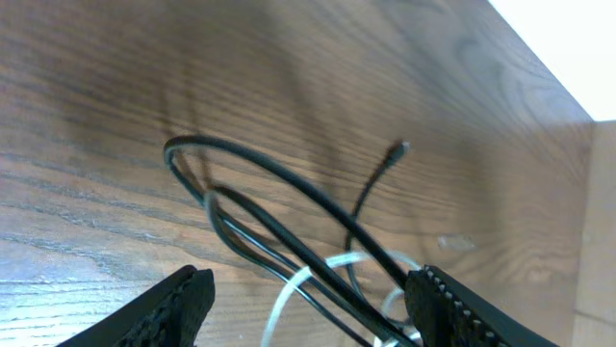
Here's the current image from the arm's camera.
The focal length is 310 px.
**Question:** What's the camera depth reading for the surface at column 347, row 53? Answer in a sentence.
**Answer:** The surface at column 347, row 53 appears at a camera distance of 0.256 m.

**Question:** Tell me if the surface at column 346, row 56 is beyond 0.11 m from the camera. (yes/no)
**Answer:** Yes

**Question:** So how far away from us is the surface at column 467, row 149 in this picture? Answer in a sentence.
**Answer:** From the lens, the surface at column 467, row 149 is about 0.372 m away.

